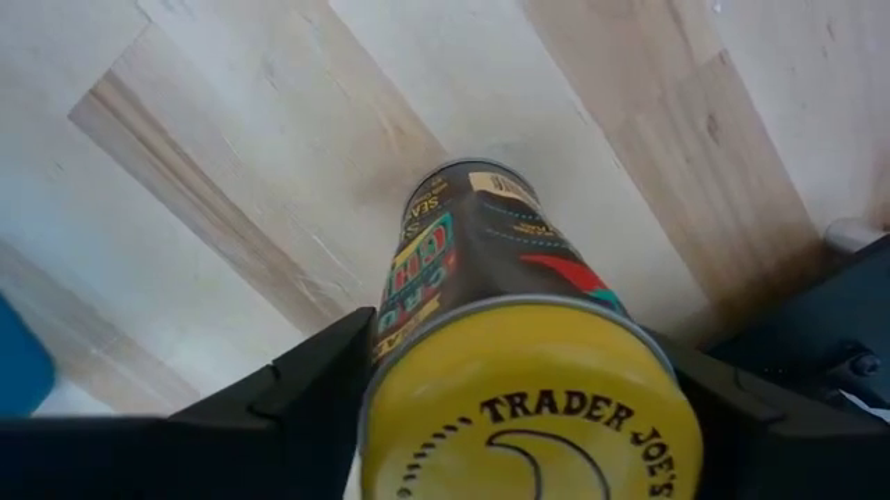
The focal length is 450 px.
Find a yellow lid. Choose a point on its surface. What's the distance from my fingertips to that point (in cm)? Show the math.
Where the fingertips would meet: pixel (488, 329), depth ~ 10.9 cm
Yellow lid: pixel (530, 407), depth ~ 5.8 cm
Forward = object depth - fingertip depth = 5.8 - 10.9 = -5.1 cm
Right of the fingertips ~ 0.1 cm
Down from the fingertips ~ 0.2 cm
Straight-line distance = sqrt(forward**2 + right**2 + down**2) = sqrt((-5.1)**2 + 0.1**2 + 0.2**2) = 5.1 cm
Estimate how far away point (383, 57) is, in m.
0.137
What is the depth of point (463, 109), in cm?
14.3
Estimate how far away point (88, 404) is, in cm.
18.6
